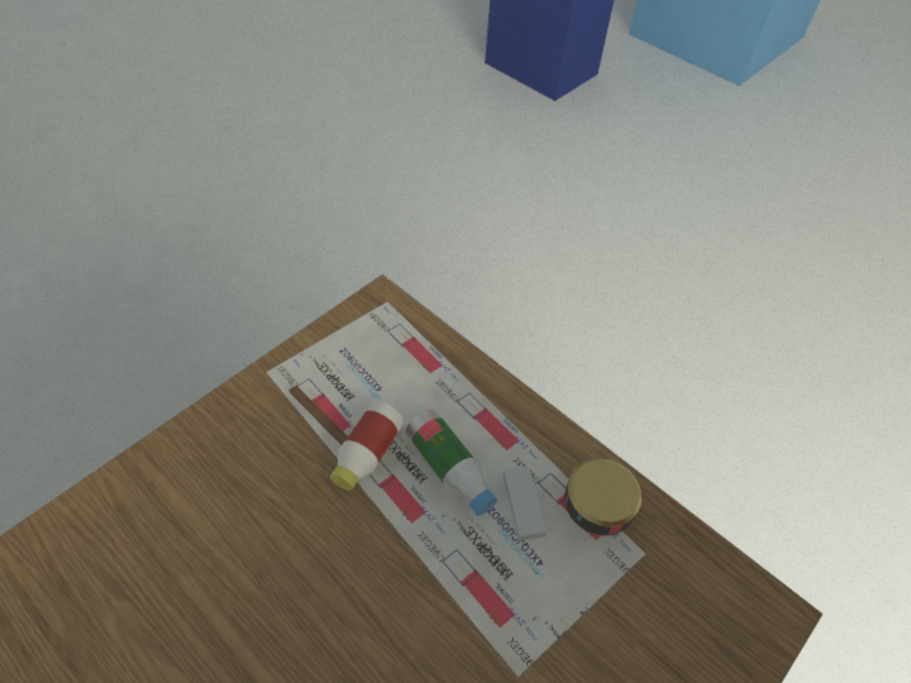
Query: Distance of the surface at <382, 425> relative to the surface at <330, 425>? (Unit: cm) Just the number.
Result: 8.1
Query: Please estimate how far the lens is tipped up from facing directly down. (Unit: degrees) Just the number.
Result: 38
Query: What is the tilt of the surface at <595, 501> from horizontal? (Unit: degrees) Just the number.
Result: 0
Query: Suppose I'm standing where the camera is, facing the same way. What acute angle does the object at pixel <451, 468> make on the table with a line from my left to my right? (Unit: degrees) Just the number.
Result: 55
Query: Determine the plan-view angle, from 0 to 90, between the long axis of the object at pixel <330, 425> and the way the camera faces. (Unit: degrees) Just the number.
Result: 48
